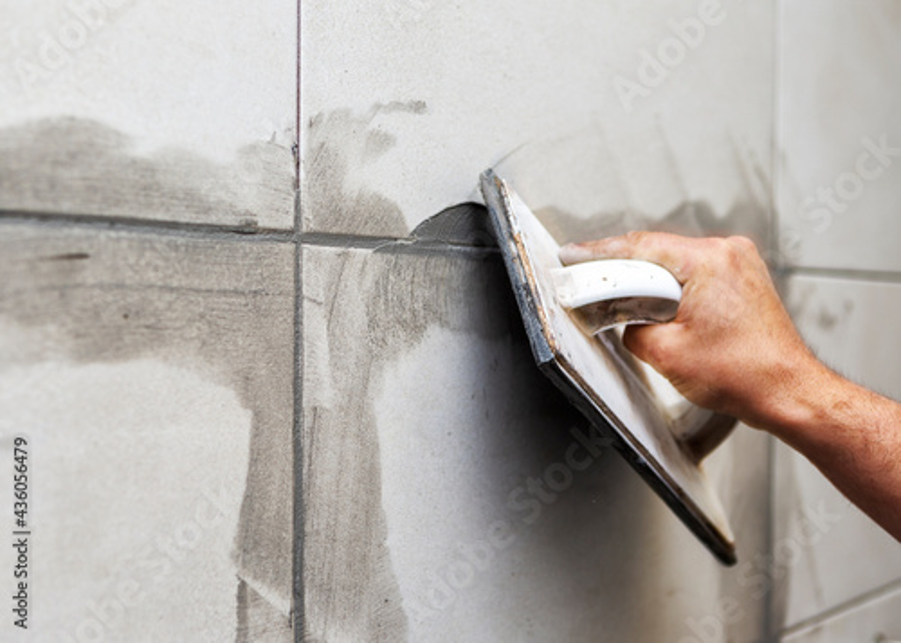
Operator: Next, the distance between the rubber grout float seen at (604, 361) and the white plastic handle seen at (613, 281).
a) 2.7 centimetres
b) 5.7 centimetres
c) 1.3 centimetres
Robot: b) 5.7 centimetres
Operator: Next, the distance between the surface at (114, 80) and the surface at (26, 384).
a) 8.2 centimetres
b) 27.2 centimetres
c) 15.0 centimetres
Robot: c) 15.0 centimetres
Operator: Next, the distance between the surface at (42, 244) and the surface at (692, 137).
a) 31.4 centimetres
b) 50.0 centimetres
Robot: b) 50.0 centimetres
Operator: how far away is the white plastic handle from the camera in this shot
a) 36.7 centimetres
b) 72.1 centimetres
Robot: b) 72.1 centimetres
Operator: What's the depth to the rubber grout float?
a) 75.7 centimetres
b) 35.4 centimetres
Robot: a) 75.7 centimetres
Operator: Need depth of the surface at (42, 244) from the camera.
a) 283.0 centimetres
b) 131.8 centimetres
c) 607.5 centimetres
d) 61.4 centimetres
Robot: d) 61.4 centimetres
